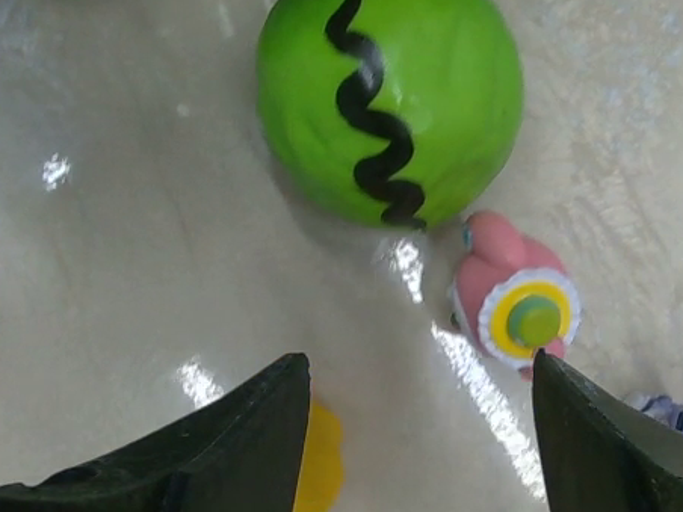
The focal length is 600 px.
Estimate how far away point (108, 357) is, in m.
0.215
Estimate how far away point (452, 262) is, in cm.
23.3
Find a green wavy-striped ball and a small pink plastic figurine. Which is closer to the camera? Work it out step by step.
Green wavy-striped ball: at (390, 82), depth ≈ 14.6 cm
Small pink plastic figurine: at (519, 308), depth ≈ 17.8 cm
Depths: 14.6 < 17.8
Closer to the camera: green wavy-striped ball
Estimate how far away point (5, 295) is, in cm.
20.8
